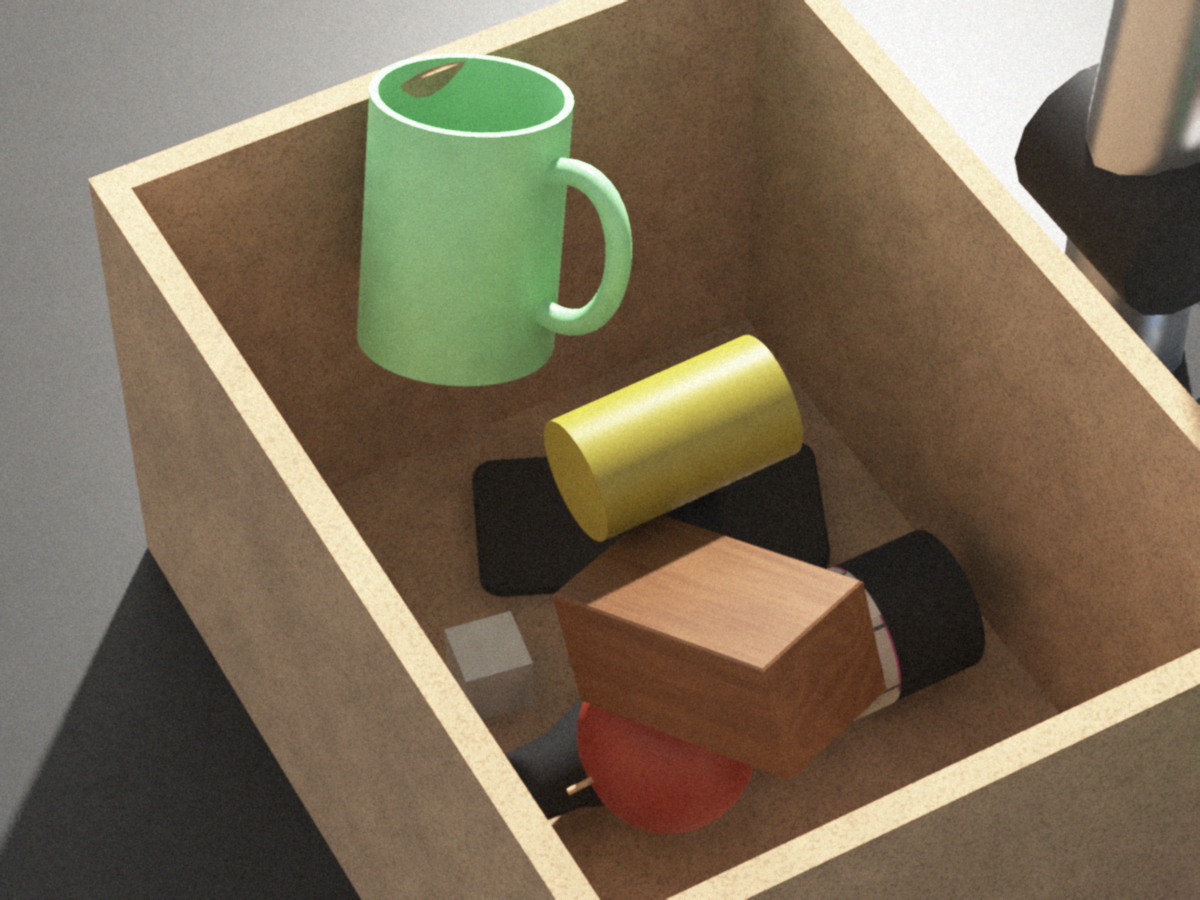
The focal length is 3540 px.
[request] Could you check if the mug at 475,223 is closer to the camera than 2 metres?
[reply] yep
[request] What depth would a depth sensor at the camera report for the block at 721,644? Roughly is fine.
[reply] The camera is 1.2 metres from the block at 721,644.
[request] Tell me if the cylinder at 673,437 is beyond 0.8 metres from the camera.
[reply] yep
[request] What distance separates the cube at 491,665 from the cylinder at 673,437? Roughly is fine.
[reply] Around 0.2 metres.
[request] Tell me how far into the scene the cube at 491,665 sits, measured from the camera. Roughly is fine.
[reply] 1.4 metres or so.
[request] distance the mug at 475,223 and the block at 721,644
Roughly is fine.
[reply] Looks like 0.2 metres.
